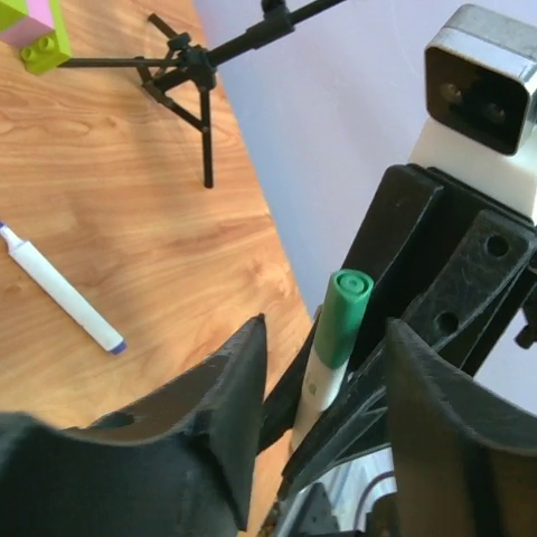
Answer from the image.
**How far do I shift left or right to line up with the green cap near <350, 282> (metres)?**
right: 0.007 meters

**Relative to my fingertips, how far to the side is the pen near <27, 256>?
[A] left: 0.174 meters
[B] right: 0.174 meters**
[A] left: 0.174 meters

**Estimate how much forward motion is left before the fingertips draw level with the pen near <27, 256>.
[A] 0.018 meters
[B] 0.032 meters
[C] 0.100 meters
[D] 0.057 meters**
[C] 0.100 meters

